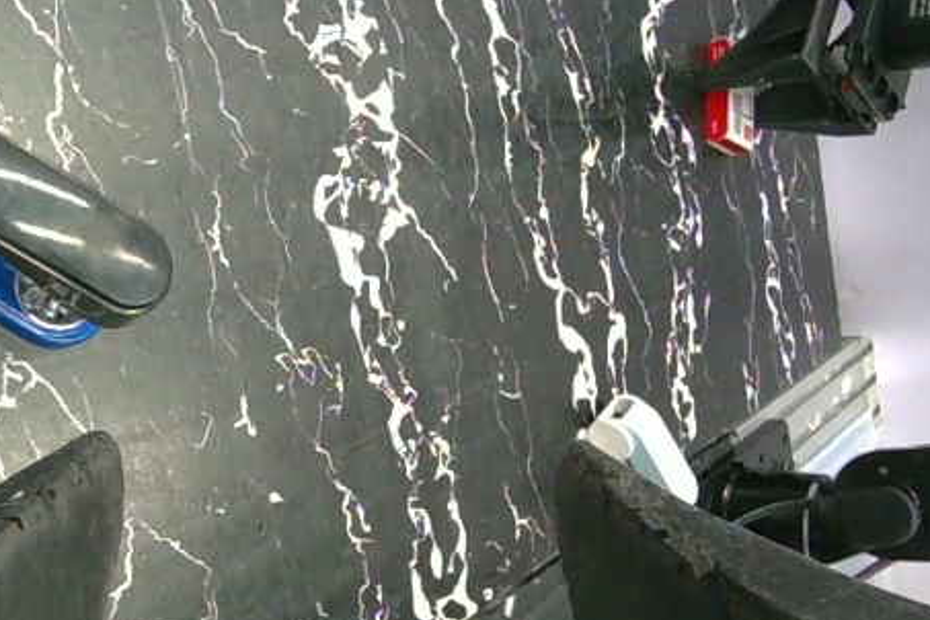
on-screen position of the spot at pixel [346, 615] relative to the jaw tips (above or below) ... below
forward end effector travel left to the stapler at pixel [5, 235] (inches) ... 3
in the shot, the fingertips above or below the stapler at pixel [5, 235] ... below
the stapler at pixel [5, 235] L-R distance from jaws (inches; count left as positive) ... 3
